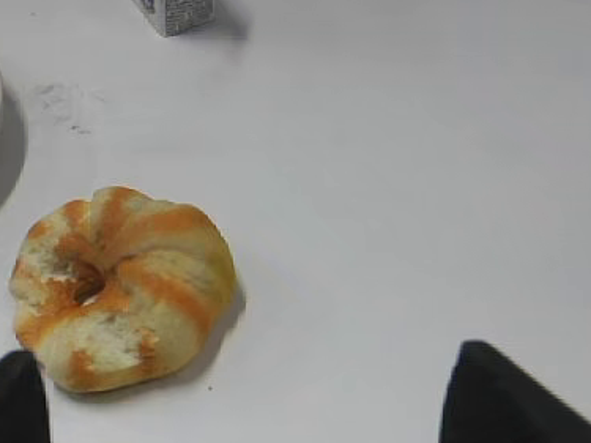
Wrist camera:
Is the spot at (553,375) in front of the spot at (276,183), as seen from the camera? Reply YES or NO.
YES
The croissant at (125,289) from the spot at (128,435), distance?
approx. 0.064 meters
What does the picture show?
A ring-shaped, golden-striped bread sits on a white surface, with part of a patterned box at the top and dark gripper fingers at the bottom edge.
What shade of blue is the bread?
It isn't blue; it's cream and golden-orange.
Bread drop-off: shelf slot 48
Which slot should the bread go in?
The bread should go in shelf slot 48.
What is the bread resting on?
The bread is on a plain white surface.
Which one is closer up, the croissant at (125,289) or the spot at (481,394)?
the spot at (481,394)
